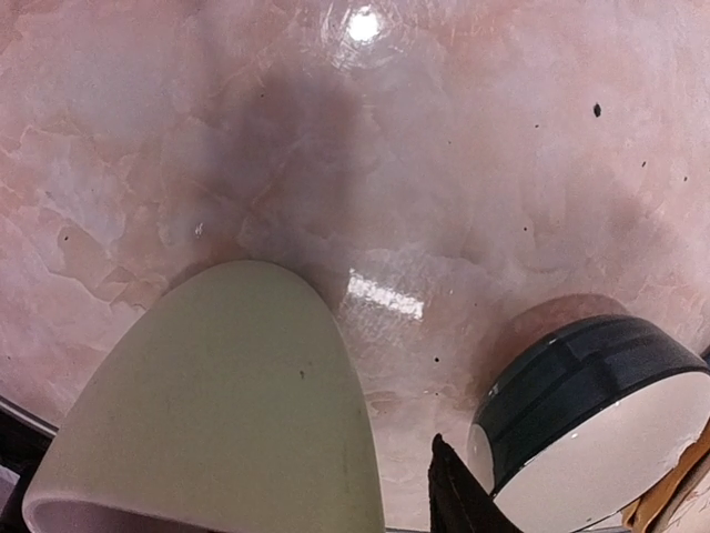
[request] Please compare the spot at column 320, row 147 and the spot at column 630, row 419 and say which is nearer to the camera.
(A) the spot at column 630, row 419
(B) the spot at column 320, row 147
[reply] (B)
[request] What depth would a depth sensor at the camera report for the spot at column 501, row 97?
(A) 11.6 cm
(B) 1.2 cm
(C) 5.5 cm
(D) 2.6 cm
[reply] (A)
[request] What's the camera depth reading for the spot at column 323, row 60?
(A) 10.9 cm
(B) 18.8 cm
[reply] (A)
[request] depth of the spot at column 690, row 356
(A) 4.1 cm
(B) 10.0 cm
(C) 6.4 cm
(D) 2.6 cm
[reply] (B)
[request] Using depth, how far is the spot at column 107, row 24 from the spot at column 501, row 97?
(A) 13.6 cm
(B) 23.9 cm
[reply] (A)
